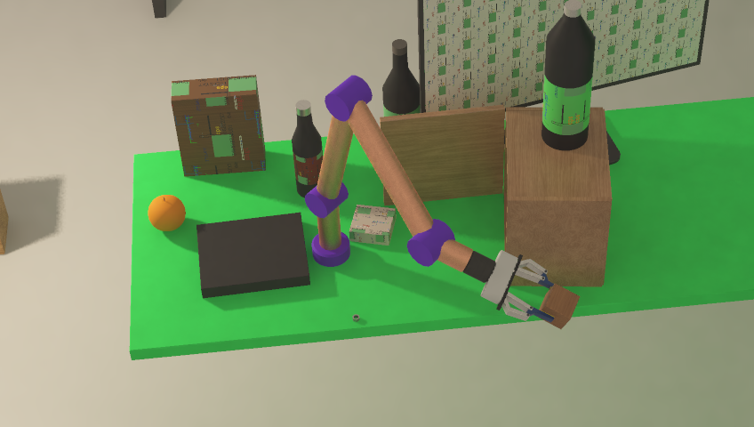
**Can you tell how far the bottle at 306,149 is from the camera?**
roughly 10.2 feet

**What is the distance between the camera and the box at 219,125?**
roughly 10.4 feet

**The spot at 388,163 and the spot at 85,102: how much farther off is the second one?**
roughly 6.1 feet

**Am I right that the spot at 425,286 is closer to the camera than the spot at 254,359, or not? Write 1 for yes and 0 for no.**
1

